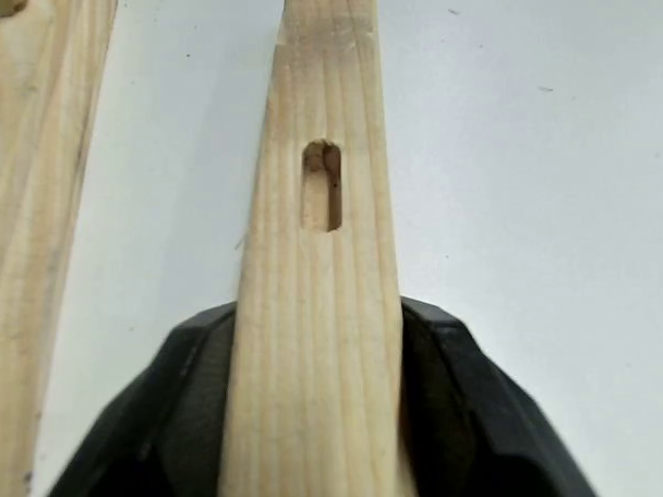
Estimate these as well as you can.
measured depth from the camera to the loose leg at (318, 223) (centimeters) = 9.2
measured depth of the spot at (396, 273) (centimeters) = 8.1
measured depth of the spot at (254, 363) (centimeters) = 7.1
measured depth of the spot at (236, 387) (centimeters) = 6.9
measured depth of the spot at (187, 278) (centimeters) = 10.7
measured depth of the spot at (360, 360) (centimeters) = 7.1
